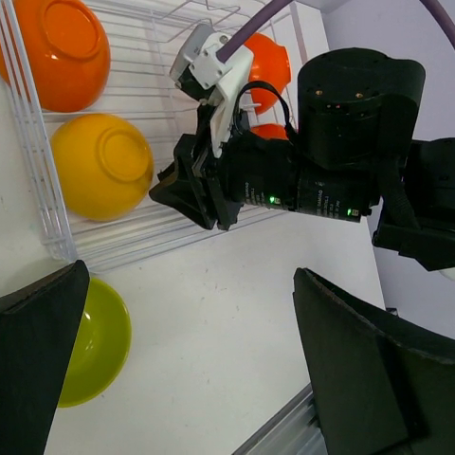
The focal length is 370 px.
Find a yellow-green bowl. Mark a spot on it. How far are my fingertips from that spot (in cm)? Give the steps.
Where the fingertips would meet: pixel (189, 274), depth: about 14.9 cm
Yellow-green bowl: pixel (97, 341), depth: about 38.0 cm
Forward = object depth - fingertip depth = 38.0 - 14.9 = 23.1 cm
Right of the fingertips: about -10.4 cm
Down from the fingertips: about 9.7 cm
Straight-line distance = sqrt(forward^2 + right^2 + down^2) = sqrt(23.1^2 + (-10.4)^2 + 9.7^2) = 27.1 cm
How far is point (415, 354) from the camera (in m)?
0.064
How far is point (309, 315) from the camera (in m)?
0.126
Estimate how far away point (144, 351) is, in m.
0.433
